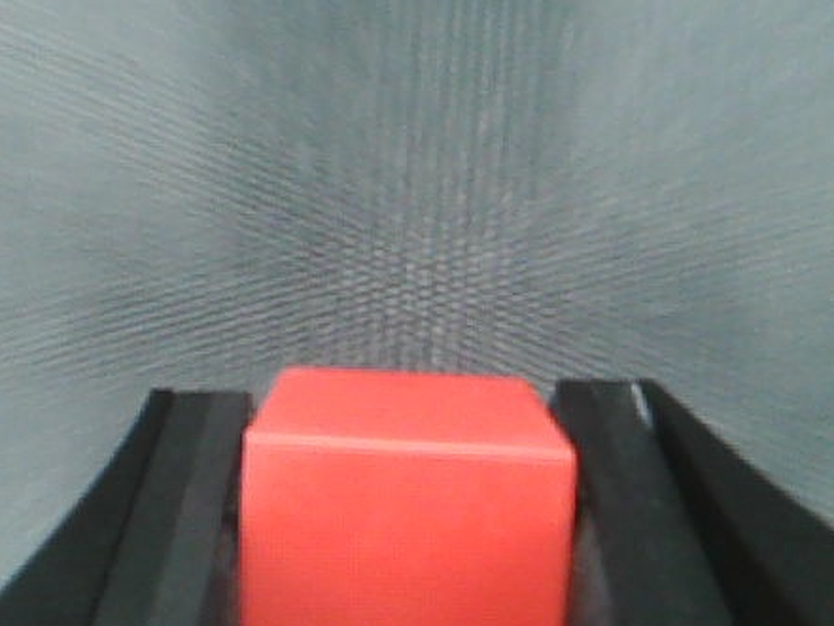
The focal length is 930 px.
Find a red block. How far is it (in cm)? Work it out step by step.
Location: (405, 500)
Endpoints: (241, 524), (572, 524)
Apparent size = 572 - 241 = 331 px
True size: about 3.3 cm
Distance = focal length * true size / apparent size = 930 * 3.3 / 331 = 9.3 cm
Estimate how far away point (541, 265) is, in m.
0.162
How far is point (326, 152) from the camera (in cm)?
16.2
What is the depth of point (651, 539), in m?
0.083
